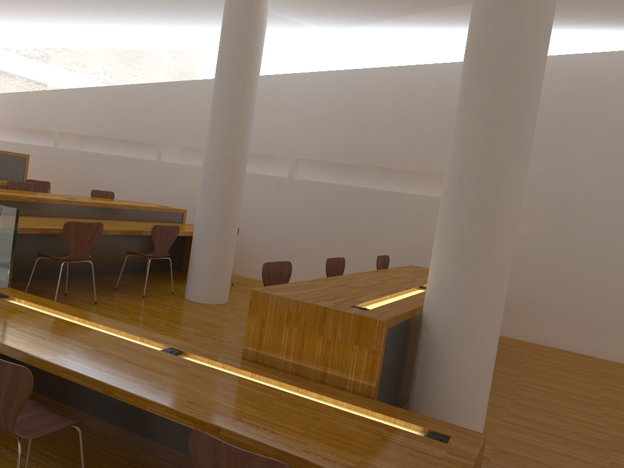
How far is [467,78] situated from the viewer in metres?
2.88

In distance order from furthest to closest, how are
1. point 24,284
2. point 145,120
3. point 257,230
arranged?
point 145,120
point 257,230
point 24,284

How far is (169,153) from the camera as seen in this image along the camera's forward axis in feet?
26.2

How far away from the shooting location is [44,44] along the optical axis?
9143 mm

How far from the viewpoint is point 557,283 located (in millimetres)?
5560

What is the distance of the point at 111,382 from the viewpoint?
2.29 m

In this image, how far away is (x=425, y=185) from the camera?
252 inches

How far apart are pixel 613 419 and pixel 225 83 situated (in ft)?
13.6

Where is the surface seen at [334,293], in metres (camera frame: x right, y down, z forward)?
(0.13, 0.34, 3.13)

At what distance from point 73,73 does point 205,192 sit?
16.9ft

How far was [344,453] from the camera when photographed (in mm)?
1949

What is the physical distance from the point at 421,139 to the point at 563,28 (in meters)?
1.79

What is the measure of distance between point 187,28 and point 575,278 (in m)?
5.88

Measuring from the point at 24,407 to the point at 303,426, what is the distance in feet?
4.27

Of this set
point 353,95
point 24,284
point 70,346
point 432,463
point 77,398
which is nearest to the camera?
point 432,463

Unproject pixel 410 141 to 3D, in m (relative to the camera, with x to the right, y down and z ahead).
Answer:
(1.14, -1.07, 6.25)

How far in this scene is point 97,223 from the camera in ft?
14.5

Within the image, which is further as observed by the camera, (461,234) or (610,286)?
(610,286)

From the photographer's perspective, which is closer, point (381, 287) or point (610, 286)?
point (381, 287)

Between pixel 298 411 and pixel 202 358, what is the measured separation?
75cm

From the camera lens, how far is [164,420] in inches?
120

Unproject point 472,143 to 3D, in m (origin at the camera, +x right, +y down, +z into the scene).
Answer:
(0.84, -0.47, 2.82)

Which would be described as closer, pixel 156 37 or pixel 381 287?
pixel 381 287
